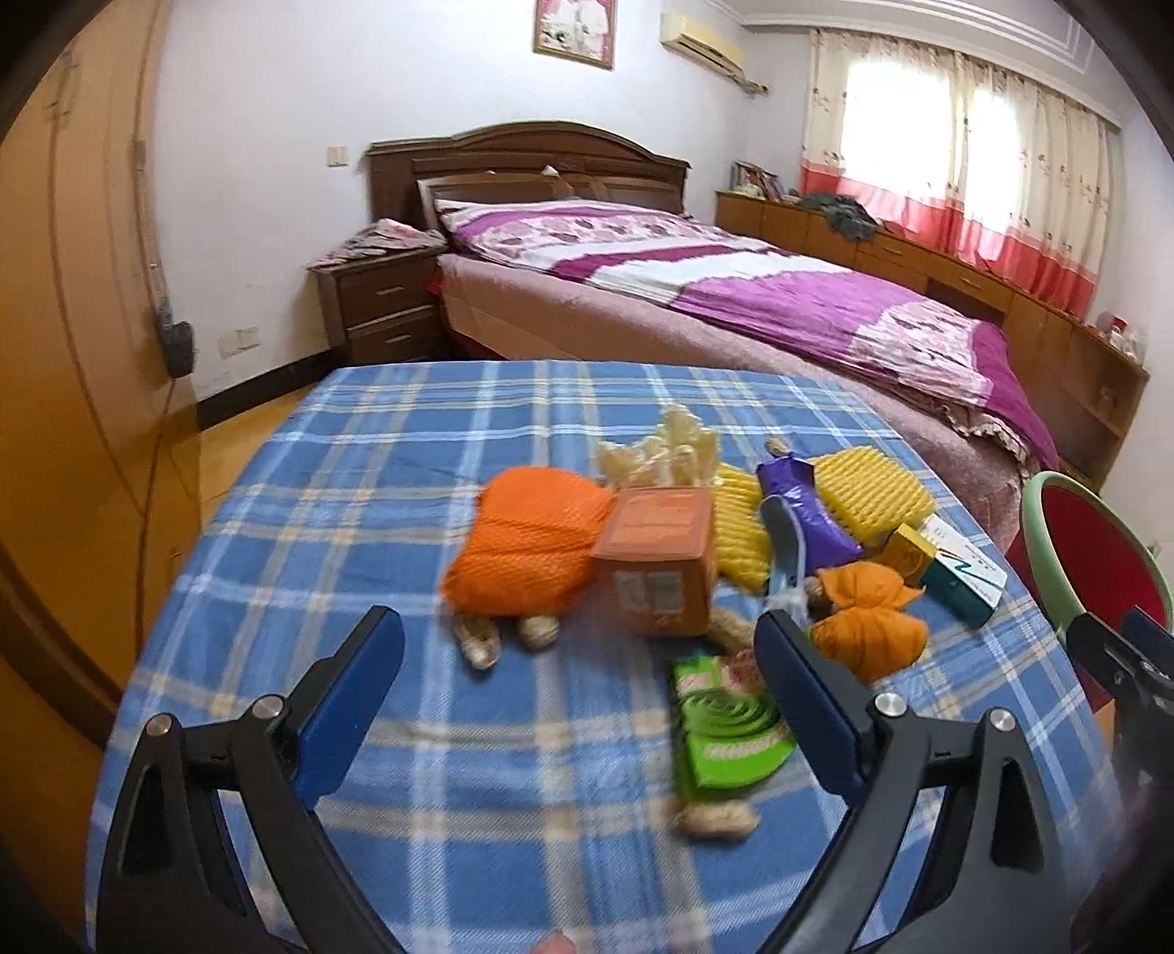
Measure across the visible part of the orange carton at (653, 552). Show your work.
Actual size ≈ 6.3 cm
Endpoints: (653, 488), (653, 634)
Size in pixels = 634 − 488 = 146 px
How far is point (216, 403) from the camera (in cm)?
137.4
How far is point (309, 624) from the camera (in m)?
0.181
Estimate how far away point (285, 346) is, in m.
1.498
